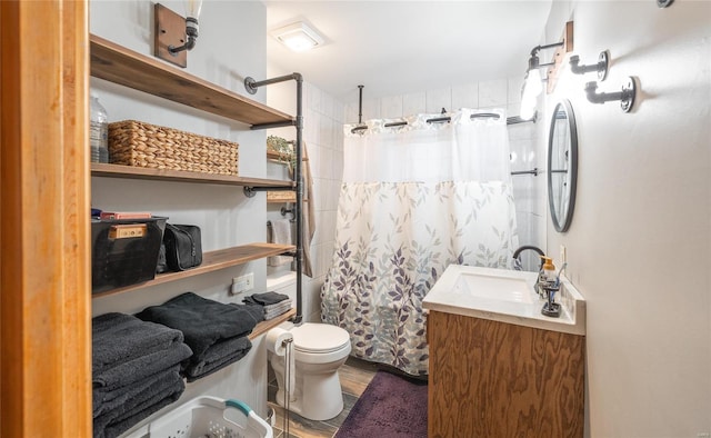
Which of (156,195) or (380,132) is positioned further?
(380,132)

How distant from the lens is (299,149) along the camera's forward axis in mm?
1501

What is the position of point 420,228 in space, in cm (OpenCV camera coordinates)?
(50, 7, 241)

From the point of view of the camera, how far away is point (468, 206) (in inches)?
89.9

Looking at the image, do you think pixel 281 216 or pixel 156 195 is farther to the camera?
pixel 281 216

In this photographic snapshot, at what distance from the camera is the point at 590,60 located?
1.08 m

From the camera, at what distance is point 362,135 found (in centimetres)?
264

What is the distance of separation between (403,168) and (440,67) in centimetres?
78

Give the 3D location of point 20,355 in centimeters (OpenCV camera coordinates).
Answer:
(-29, 12, 27)

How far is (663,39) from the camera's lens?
2.01 ft

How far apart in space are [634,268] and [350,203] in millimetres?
2073

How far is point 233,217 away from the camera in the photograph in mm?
1510

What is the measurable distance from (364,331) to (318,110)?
6.24 feet

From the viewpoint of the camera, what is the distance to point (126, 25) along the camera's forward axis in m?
1.07

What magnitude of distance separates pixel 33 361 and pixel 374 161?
7.99ft

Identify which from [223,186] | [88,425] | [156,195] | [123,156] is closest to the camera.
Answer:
[88,425]

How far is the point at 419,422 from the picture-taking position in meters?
1.86

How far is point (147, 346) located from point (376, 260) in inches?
70.9

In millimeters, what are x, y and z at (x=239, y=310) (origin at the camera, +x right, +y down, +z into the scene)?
(-453, 358, 1222)

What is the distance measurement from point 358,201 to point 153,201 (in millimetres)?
1664

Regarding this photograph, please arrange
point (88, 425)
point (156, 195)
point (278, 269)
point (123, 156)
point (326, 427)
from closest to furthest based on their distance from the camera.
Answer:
point (88, 425)
point (123, 156)
point (156, 195)
point (326, 427)
point (278, 269)

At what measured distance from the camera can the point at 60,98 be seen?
0.29 metres

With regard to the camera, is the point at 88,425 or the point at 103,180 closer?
the point at 88,425
